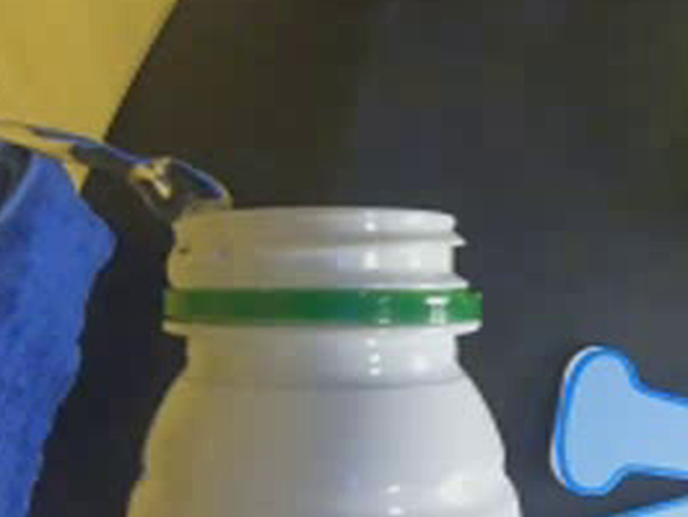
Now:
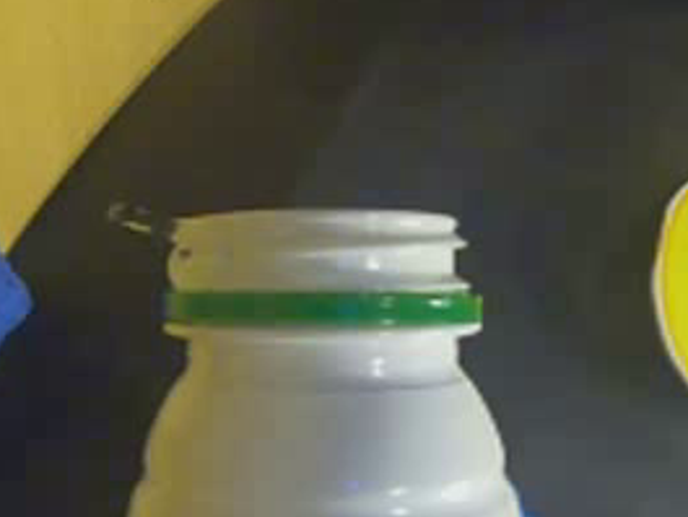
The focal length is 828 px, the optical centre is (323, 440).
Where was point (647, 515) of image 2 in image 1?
out of view
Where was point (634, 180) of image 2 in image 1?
[674, 58]
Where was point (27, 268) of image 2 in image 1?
[104, 208]
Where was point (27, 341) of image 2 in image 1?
[116, 278]
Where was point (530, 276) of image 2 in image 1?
[592, 160]
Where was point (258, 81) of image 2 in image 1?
[294, 2]
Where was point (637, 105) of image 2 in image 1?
out of view
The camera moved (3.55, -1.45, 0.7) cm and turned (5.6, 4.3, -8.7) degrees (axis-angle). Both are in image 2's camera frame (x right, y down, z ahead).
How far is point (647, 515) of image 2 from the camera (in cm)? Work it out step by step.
In image 1: out of view, so can't triangulate
Depth ≈ 53.1 cm
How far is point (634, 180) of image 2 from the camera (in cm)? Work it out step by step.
In image 1: (674, 58)
Lens distortion: too large to triangulate
Depth ≈ 53.6 cm
